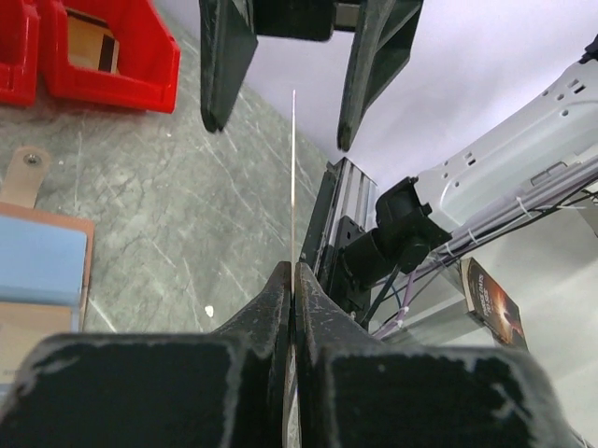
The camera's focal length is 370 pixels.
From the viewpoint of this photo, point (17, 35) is 27.9 centimeters away.
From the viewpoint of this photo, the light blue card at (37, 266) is 24.4 centimeters away.
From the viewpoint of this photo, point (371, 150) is 71.7 centimeters away.
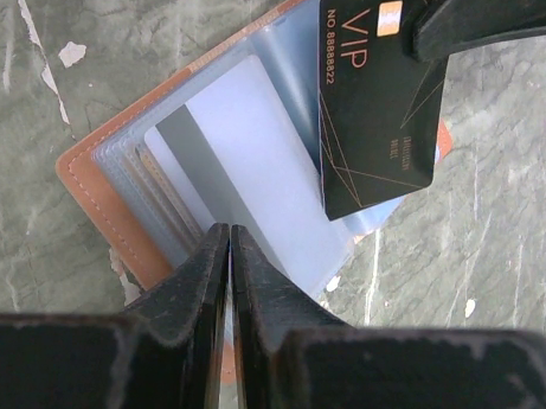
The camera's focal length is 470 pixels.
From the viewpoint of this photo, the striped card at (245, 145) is 15.8 centimeters away.
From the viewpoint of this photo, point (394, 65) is 16.7 centimeters away.
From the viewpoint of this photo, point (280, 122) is 16.8 centimeters away.
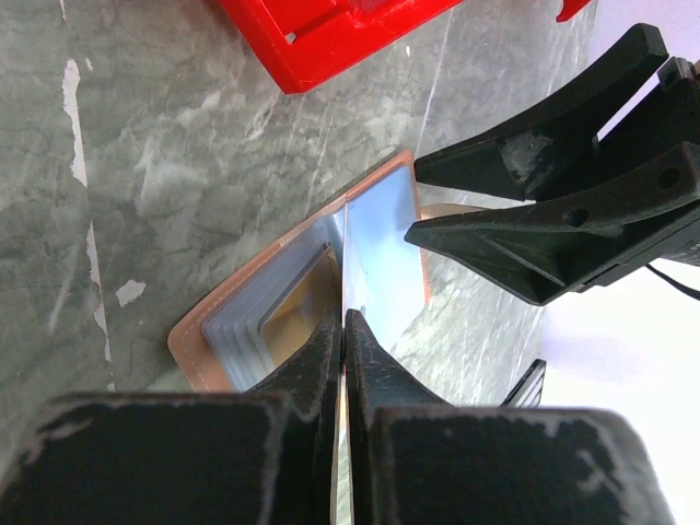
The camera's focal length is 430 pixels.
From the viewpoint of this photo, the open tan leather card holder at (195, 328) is 14.5 centimeters away.
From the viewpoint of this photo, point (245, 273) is 15.8 centimeters away.
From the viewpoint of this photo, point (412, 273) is 25.2 centimeters away.
